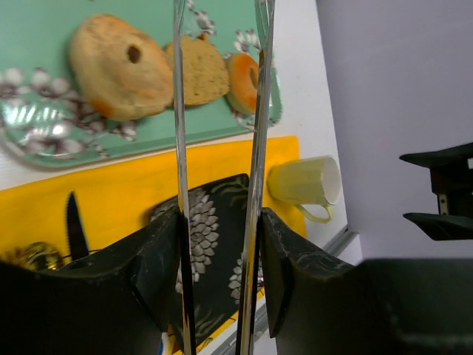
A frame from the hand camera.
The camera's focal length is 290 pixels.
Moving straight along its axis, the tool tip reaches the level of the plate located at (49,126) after 127 mm.
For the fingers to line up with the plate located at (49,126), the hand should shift 165 mm to the left.
